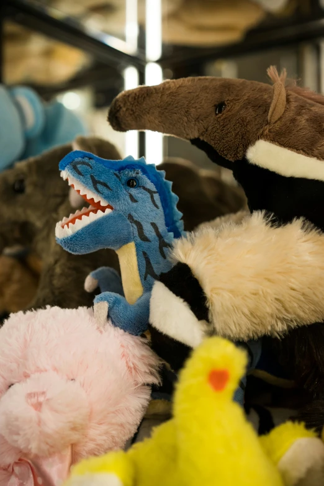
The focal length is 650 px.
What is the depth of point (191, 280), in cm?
51.2
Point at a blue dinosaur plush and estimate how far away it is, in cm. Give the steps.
Location: (128, 233)
Edge pixels: (87, 153), (239, 402)
Span in pixels = sqrt((239 - 87)^2 + (402 - 153)^2) = 292 px
Actual span: about 26.0 cm
Distance from the camera = focal length * actual span / span in pixels = 650 * 26.0 / 292 = 57.9 cm
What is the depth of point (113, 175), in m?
0.578
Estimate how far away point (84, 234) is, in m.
0.560
